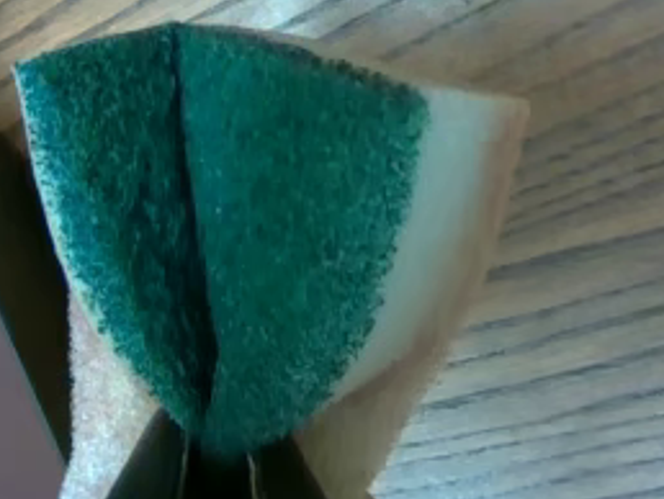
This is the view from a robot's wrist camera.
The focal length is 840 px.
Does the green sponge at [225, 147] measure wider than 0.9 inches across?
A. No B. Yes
B
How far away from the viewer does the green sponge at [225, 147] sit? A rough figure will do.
3 inches
